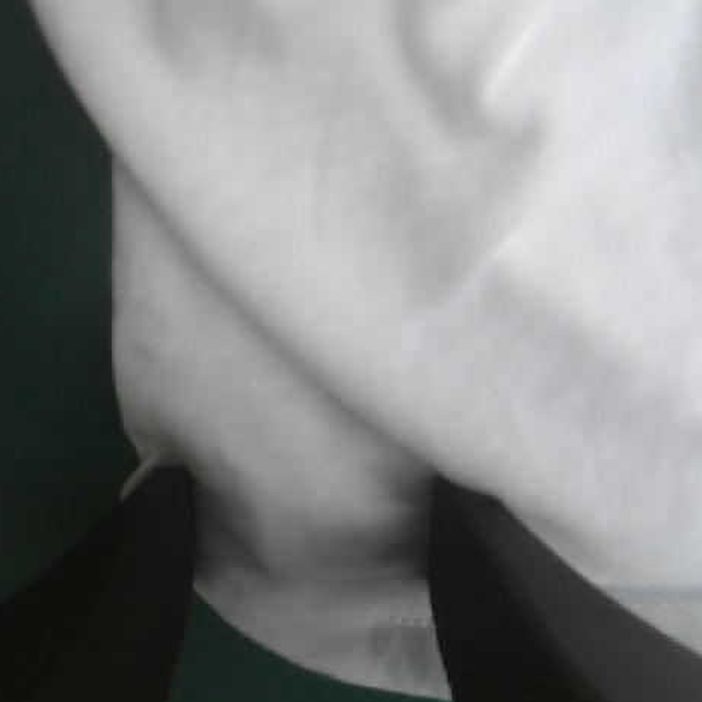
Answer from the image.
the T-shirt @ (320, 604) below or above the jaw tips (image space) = below
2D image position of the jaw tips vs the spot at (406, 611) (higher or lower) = higher
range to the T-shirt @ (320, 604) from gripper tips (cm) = 1.4
